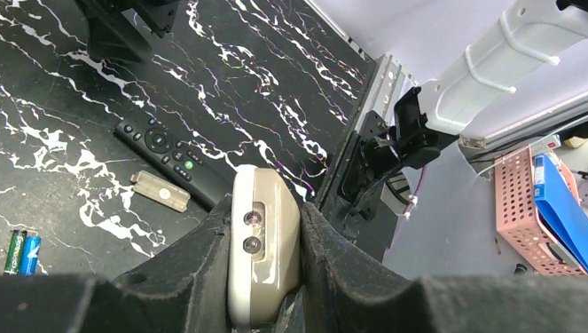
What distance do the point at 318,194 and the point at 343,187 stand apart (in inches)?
1.56

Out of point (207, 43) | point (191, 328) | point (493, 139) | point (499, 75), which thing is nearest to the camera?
point (191, 328)

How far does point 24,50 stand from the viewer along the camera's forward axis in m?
0.35

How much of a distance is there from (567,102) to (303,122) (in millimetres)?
520

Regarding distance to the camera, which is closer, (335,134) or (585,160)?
(335,134)

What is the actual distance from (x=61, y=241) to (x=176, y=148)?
0.459 feet

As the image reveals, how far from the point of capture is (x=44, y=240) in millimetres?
306

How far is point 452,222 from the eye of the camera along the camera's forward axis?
0.70 m

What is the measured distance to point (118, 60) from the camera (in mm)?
410

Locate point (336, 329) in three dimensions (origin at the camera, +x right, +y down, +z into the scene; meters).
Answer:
(0.007, 0.027, 0.065)

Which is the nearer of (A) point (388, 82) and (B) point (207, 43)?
(B) point (207, 43)

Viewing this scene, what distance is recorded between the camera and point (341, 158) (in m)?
0.58

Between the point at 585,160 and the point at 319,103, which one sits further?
the point at 585,160

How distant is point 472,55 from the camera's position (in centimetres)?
42.0

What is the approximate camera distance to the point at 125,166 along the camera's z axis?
0.37 metres

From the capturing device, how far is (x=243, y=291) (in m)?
0.10

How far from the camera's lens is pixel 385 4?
72.0cm

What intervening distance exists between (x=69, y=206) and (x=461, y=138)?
30.67 inches

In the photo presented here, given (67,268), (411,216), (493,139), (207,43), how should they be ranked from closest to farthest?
(67,268), (207,43), (411,216), (493,139)

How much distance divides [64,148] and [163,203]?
0.10 m

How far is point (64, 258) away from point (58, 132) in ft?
0.38

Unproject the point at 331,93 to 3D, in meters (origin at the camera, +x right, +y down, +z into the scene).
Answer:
(0.060, -0.119, 0.629)

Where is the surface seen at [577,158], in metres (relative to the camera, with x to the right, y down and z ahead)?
(2.057, -0.059, 2.861)
